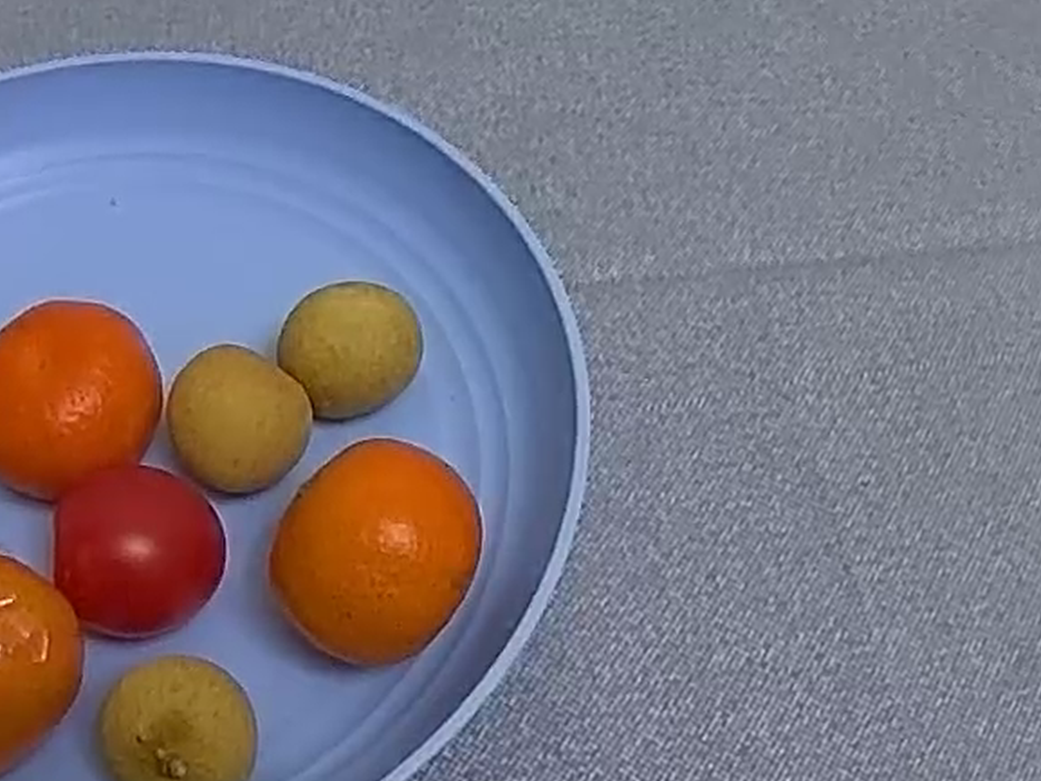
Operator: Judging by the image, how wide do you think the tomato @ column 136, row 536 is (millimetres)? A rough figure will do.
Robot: around 31 millimeters
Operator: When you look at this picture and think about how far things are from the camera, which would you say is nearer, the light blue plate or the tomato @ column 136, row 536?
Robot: the tomato
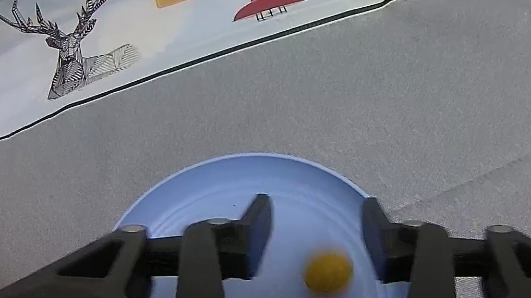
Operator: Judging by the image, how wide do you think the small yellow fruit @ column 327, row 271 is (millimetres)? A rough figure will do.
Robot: around 29 millimeters
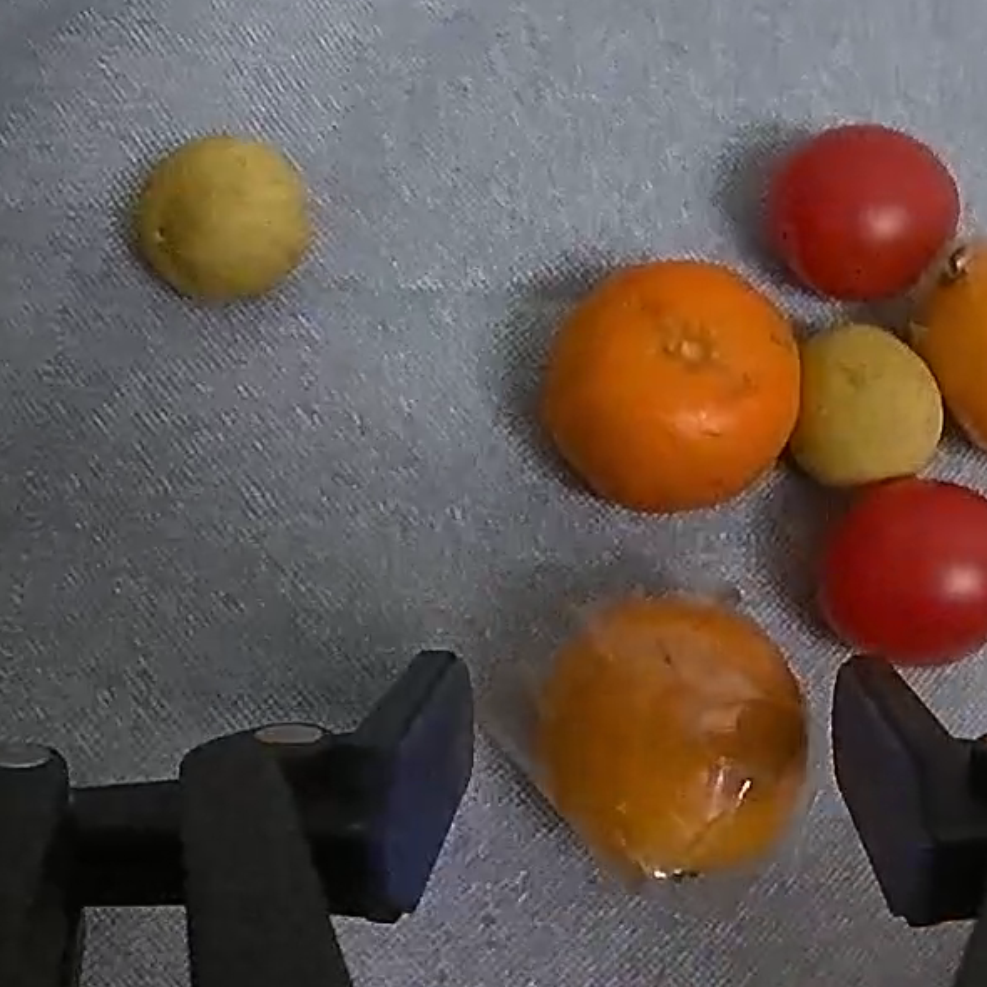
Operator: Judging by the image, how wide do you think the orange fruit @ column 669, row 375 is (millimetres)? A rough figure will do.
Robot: around 39 millimeters
